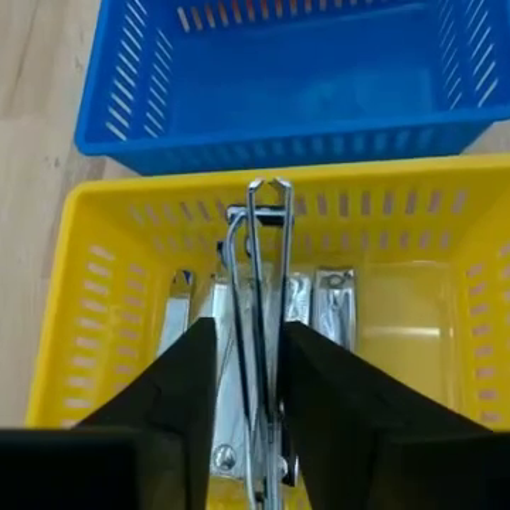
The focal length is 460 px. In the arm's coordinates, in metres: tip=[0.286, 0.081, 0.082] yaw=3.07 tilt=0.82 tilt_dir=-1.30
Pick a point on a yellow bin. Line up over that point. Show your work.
Yellow bin: at (92, 299)
Spot straight below the gripper: (295, 381)
Error right in the picture ~ -0.067 m
Error up in the picture ~ 0.027 m
Picture right, in the arm's axes = (cos(yaw), sin(yaw)) = (cos(3.07), sin(3.07)) = (-0.997, 0.072)
Picture up, in the arm's axes = (-sin(yaw), cos(yaw)) = (-0.072, -0.997)
Move = error right * picture right + error up * picture up = -0.067 * (-0.997, 0.072) + 0.027 * (-0.072, -0.997) = (0.065, -0.032) m
Goal = tip + move = (0.286, 0.081) + (0.065, -0.032) = (0.351, 0.049) m
Distance to move = sqrt(0.065**2 + (-0.032)**2) = 0.072 m
Lined up already (within 0.02 m)? 0.072 >= 0.02, so no
